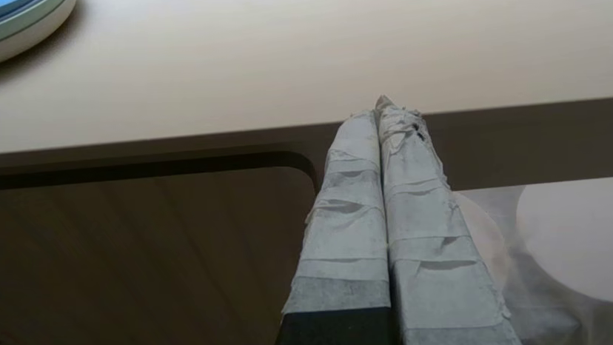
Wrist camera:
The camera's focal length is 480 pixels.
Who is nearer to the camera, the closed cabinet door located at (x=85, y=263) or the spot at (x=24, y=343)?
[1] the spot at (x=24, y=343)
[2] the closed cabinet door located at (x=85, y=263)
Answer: 2
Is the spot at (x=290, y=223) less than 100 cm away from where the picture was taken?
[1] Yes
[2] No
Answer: 1
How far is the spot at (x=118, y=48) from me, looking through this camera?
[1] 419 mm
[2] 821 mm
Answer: 1
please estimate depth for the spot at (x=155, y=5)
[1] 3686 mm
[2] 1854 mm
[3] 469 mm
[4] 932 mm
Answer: 3
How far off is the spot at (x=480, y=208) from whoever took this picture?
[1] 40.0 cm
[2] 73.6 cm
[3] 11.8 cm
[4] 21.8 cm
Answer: 2
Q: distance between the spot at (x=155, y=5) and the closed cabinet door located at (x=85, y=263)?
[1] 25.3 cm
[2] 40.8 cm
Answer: 1
